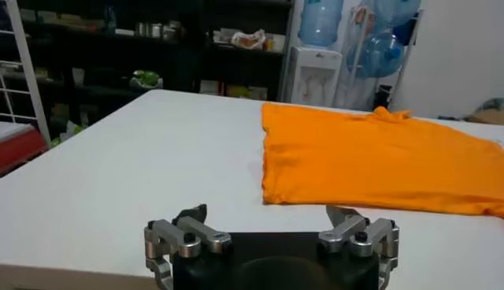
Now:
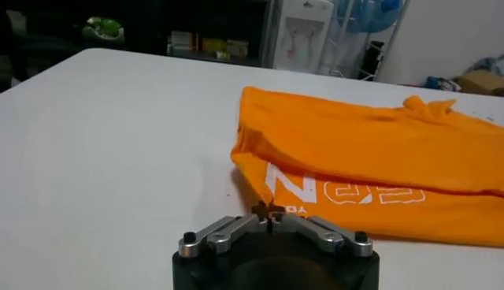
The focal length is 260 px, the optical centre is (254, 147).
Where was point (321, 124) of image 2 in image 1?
[331, 139]
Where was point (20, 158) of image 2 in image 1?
[130, 152]
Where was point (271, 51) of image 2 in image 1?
[288, 96]
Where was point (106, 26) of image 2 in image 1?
[147, 77]
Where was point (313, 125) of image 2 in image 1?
[325, 139]
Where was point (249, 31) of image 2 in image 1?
[268, 79]
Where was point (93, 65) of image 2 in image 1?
[158, 101]
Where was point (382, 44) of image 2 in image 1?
[390, 87]
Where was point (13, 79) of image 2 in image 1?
[68, 122]
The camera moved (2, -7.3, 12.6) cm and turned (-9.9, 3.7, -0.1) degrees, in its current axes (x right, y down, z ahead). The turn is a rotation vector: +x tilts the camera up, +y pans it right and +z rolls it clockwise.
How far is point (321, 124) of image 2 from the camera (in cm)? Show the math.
In image 1: (331, 139)
Lens distortion: small
Corrected for the turn = (331, 139) rotated by (9.9, -3.7, 0.1) degrees = (314, 94)
Disparity in y = 94 − 124 = -30 px
Pixels from centre = 94 − 147 = -53 px
Depth = (focal length × move down − pixels from centre × move ahead) / disparity = (260 × (-7.3) − (-53) × 12.6) / (-30) = (-1898 − (-667.8)) / (-30) = -1230.2 / (-30) = 41.0 cm
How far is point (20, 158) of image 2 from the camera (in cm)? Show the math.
In image 1: (130, 152)
Lens distortion: small
Corrected for the turn = (130, 152) rotated by (9.9, -3.7, 0.1) degrees = (107, 106)
Disparity in x = 107 − 20 = 87 px
Pixels from centre = 107 − 254 = -147 px
Depth = (focal length × move right − pixels from centre × move ahead) / disparity = (260 × 2 − (-147) × 12.6) / 87 = (520 − (-1852.2)) / 87 = 2372.2 / 87 = 27.3 cm
